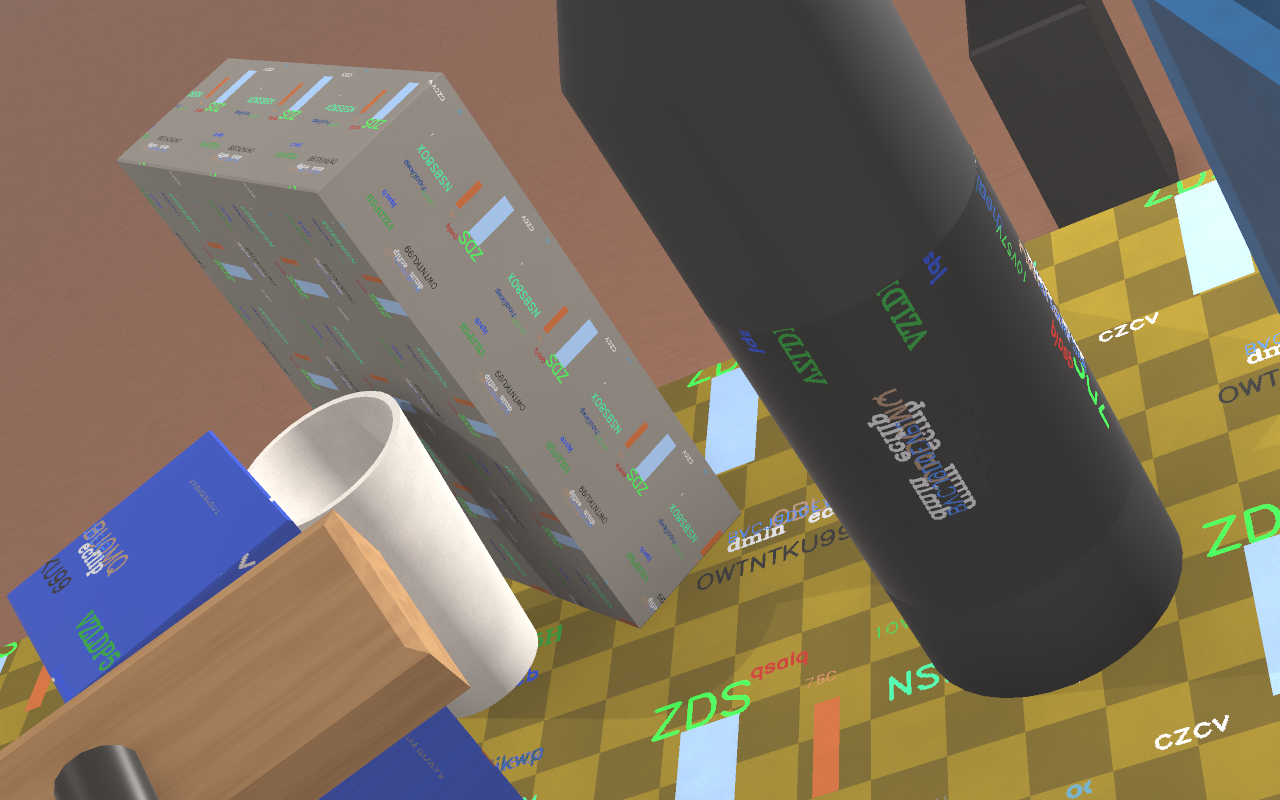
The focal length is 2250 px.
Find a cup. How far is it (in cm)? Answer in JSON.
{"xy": [405, 532], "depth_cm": 77.4}
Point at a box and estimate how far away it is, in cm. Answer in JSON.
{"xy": [437, 315], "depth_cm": 73.7}
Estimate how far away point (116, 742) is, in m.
0.298
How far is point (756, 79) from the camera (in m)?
0.563
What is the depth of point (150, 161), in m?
0.801
